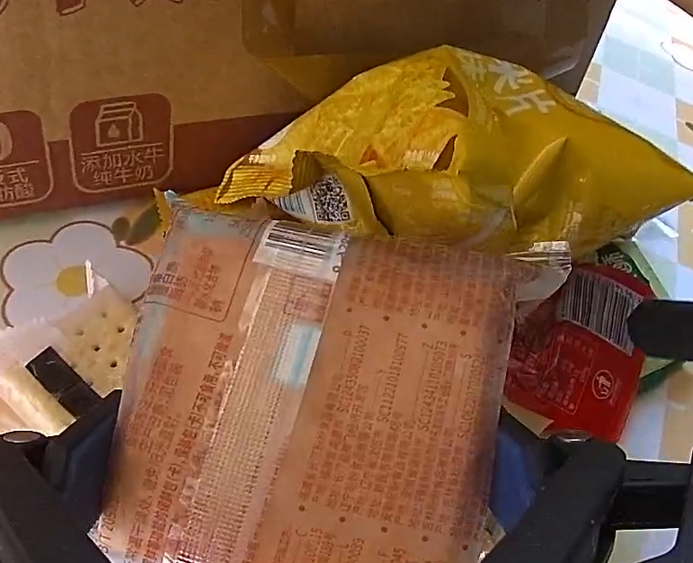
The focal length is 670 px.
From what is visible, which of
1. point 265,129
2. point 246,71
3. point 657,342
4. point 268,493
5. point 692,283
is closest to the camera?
point 268,493

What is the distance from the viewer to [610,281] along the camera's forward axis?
23.4 centimetres

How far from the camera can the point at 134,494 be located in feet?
0.384

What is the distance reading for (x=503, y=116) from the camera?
0.599 feet

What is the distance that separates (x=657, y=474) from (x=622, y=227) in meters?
0.115

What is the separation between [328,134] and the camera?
0.194m

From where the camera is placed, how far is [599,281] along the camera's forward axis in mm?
232

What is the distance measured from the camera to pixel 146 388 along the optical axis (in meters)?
0.126

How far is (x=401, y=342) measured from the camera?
0.130 metres

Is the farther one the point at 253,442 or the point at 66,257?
the point at 66,257

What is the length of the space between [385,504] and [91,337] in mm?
109

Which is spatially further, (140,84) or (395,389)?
(140,84)

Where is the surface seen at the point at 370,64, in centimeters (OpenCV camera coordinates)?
(0.9, -7.7, 23.2)

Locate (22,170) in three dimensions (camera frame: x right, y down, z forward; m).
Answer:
(-0.112, -0.038, 0.212)

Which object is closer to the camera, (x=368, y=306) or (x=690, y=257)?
(x=368, y=306)

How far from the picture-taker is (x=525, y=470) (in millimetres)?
107

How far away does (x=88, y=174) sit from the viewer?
0.226 m

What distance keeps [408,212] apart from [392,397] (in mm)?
56

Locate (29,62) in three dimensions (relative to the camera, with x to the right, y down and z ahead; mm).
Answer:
(-97, -67, 183)

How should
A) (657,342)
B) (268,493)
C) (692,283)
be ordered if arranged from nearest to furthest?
(268,493) < (657,342) < (692,283)

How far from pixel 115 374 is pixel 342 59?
0.130m

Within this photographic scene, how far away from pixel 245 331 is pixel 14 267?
13.4 centimetres
